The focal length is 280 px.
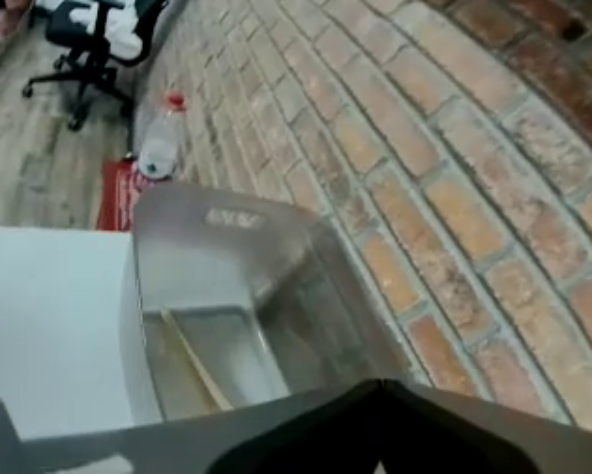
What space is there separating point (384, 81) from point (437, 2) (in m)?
0.140

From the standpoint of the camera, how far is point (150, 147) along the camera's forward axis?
68.0 cm

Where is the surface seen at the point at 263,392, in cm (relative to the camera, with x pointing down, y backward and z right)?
(25.7, -45.6, -6.6)

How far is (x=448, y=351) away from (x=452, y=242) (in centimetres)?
12.6

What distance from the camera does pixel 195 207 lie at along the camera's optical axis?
0.320 meters

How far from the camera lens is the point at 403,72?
329 millimetres

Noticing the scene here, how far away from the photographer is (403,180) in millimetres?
323

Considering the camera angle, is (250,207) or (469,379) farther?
(250,207)

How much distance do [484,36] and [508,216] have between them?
22.6cm

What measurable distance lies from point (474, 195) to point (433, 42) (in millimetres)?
219

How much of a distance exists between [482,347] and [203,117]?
0.845 metres

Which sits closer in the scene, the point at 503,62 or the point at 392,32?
the point at 503,62

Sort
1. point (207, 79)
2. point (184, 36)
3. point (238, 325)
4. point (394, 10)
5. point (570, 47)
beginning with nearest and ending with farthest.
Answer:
point (570, 47) < point (394, 10) < point (238, 325) < point (207, 79) < point (184, 36)

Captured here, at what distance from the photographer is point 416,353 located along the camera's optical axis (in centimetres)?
30.1

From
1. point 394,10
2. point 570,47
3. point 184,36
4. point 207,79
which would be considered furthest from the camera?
point 184,36

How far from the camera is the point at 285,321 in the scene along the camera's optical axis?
18.73 inches

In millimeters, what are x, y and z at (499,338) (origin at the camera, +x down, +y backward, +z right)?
(108, -229, 203)

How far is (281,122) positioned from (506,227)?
1.377 ft

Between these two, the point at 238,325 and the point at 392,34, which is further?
the point at 238,325

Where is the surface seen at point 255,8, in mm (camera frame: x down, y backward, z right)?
(-601, -667, -146)

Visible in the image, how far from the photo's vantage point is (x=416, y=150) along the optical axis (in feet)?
1.021

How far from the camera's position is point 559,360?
0.181 m

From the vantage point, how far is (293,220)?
15.76 inches
